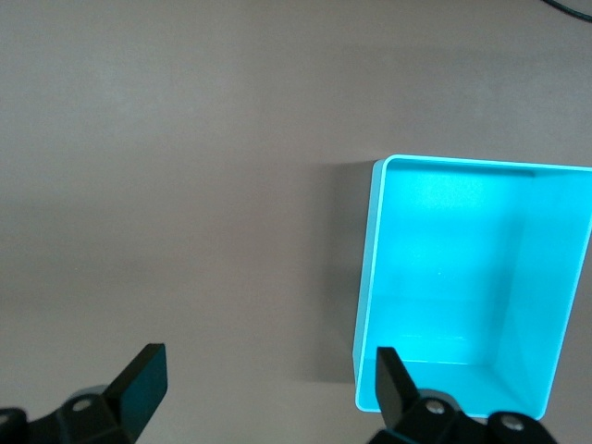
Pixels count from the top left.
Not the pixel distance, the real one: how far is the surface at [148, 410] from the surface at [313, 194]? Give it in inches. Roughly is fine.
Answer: 15 in or so.
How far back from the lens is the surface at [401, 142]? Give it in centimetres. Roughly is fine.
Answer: Approximately 48 cm.
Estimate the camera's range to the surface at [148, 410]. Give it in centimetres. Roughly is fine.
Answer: The surface at [148, 410] sits about 13 cm away.
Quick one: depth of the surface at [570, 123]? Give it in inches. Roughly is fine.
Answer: 18 in.
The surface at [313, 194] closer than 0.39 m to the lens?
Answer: no
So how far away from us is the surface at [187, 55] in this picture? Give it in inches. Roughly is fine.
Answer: Maybe 18 in.
